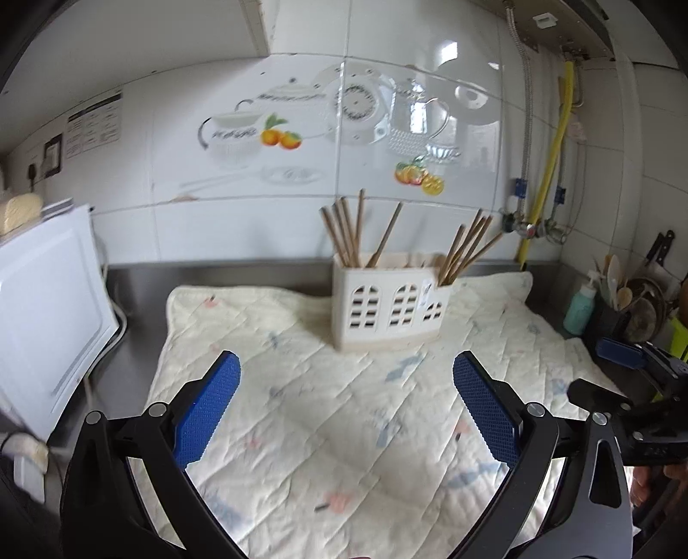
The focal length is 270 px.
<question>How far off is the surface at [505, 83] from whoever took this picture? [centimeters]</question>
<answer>Its depth is about 36.9 centimeters.</answer>
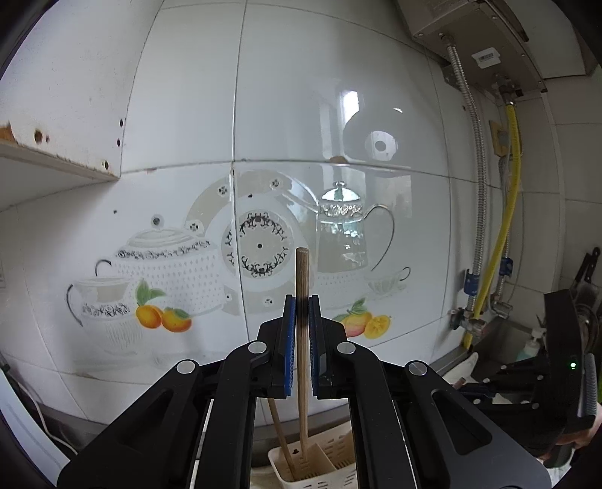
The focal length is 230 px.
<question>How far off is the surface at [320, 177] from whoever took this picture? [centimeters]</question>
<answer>Its depth is about 24.6 centimeters.</answer>
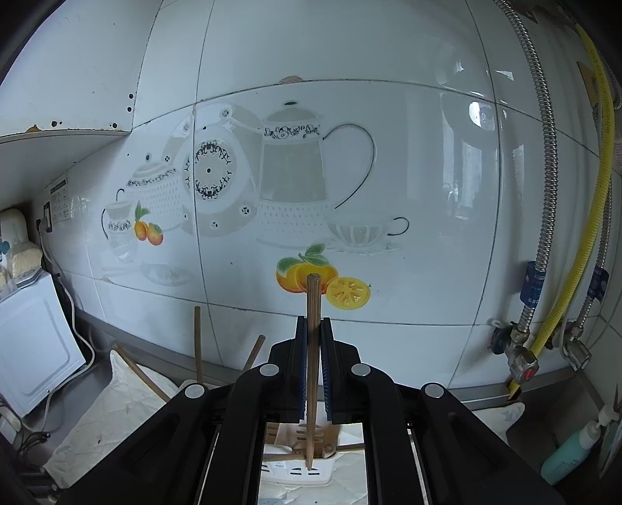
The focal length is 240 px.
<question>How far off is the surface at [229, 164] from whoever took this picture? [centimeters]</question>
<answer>Its depth is about 22.5 centimeters.</answer>
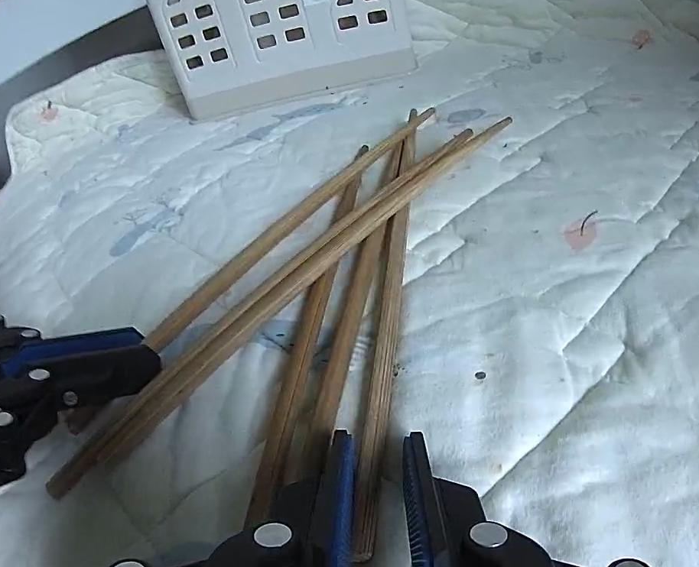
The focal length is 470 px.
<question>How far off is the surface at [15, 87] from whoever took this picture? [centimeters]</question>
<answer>Its depth is about 44.2 centimeters.</answer>
